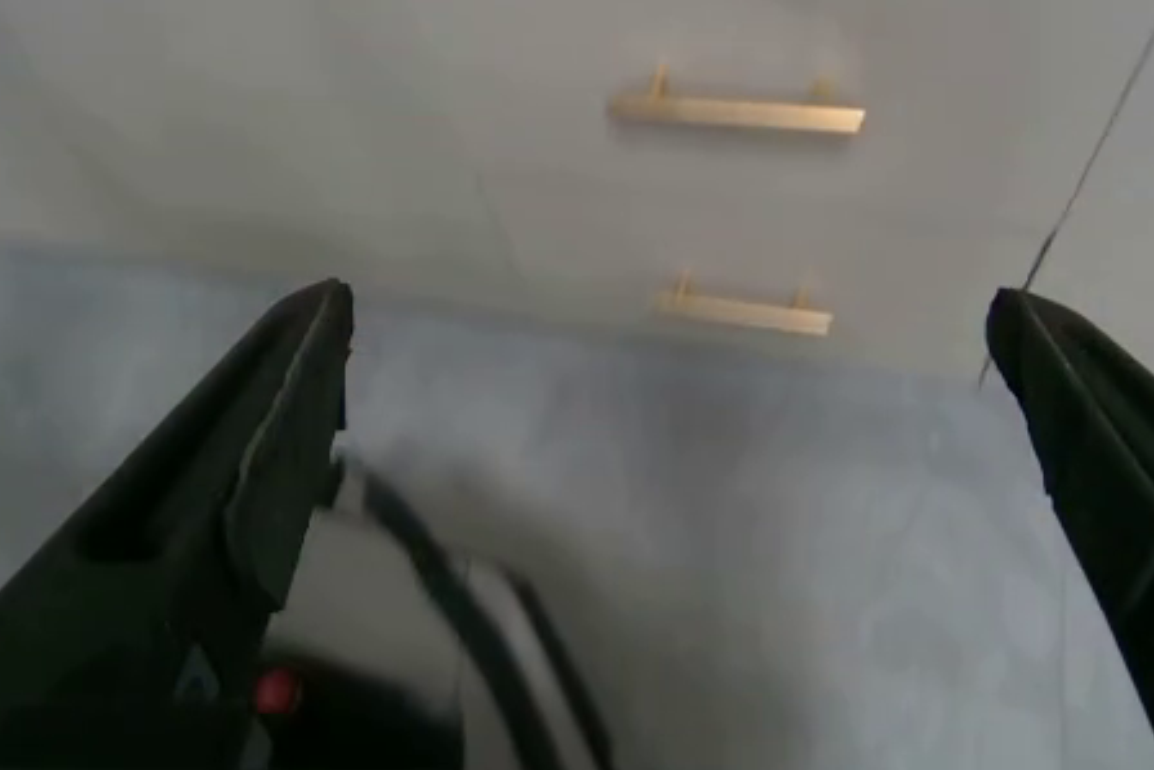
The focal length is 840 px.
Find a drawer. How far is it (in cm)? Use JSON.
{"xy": [969, 6], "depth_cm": 39.7}
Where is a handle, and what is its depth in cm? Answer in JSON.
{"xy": [650, 109], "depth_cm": 49.8}
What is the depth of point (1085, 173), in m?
0.473
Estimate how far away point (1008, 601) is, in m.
0.718
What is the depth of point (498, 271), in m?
0.727
